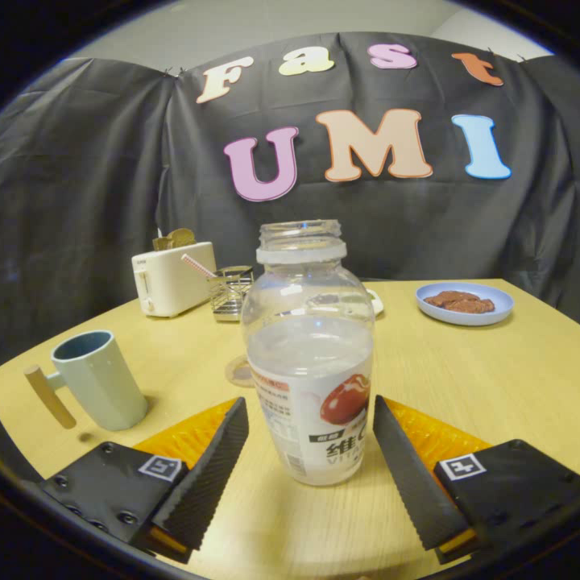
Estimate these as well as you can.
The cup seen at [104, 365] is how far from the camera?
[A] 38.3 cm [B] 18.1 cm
B
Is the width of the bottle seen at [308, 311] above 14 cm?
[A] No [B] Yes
A
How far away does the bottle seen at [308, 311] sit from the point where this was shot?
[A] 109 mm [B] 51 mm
A
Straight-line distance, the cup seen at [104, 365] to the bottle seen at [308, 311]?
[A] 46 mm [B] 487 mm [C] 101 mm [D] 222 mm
D
